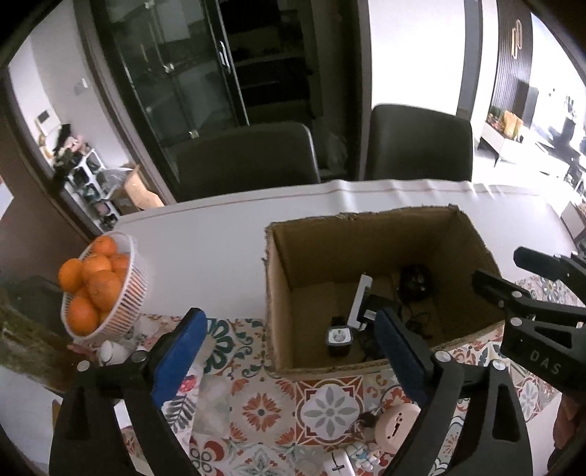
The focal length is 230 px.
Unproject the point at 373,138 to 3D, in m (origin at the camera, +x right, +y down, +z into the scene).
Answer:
(0.245, -0.326, 0.578)

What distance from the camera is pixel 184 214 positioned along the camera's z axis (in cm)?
50.2

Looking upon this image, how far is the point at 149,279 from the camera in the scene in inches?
15.88

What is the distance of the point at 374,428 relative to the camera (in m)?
0.212

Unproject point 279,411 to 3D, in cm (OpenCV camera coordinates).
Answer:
(-1.4, 22.0, 24.6)

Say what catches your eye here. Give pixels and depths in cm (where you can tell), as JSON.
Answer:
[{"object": "white adapter", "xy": [360, 300], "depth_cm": 27.5}, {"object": "open cardboard box", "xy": [278, 293]}, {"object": "black flashlight", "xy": [338, 339], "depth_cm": 21.5}, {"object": "round black cable hub", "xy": [414, 281]}]

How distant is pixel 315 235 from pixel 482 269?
201mm

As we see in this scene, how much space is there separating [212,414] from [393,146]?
76.3 centimetres

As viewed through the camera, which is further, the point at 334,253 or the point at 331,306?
the point at 331,306

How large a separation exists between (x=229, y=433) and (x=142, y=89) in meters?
1.673

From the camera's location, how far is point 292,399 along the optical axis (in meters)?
0.255

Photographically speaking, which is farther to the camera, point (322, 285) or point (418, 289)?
point (322, 285)

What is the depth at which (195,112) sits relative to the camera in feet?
3.714

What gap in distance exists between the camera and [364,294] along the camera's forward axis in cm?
28.4

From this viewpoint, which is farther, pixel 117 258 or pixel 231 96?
pixel 231 96

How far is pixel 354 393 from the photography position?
9.79 inches

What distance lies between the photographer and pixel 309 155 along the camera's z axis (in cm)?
48.7

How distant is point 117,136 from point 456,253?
5.872 feet
